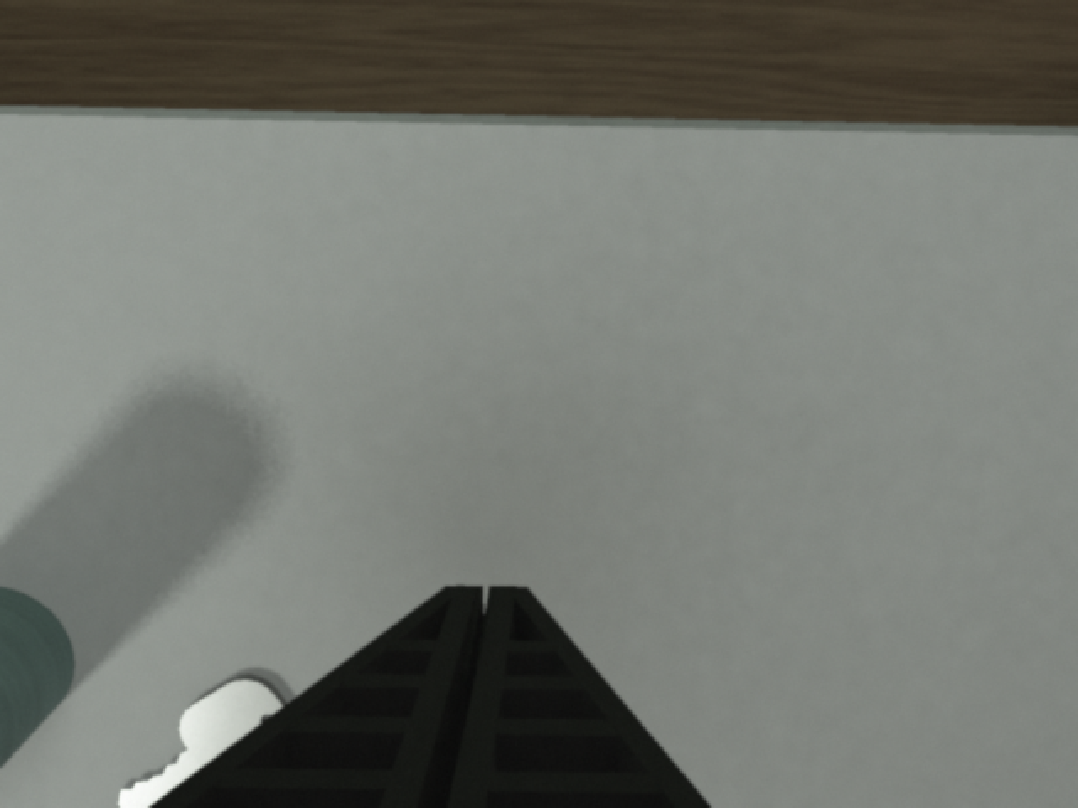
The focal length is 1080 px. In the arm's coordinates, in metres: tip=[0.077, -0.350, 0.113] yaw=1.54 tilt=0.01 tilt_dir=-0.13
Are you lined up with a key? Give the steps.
Key: pixel (209, 733)
Where the gripper would land: (519, 410)
Gap right in the picture ~ -0.078 m
Gap up in the picture ~ -0.084 m
Picture right, in the arm's axes = (cos(yaw), sin(yaw)) = (cos(1.54), sin(1.54)) = (0.031, 1.000)
Picture up, in the arm's axes = (-sin(yaw), cos(yaw)) = (-1.000, 0.031)
Move = gap right * picture right + gap up * picture up = -0.078 * (0.031, 1.000) + (-0.084) * (-1.000, 0.031) = (0.082, -0.081) m
New position = tip + move = (0.077, -0.350) + (0.082, -0.081) = (0.159, -0.431) m
Distance to move = sqrt(0.082**2 + (-0.081)**2) = 0.115 m
Lined up (within 0.02 m)? 0.115 >= 0.02, so no
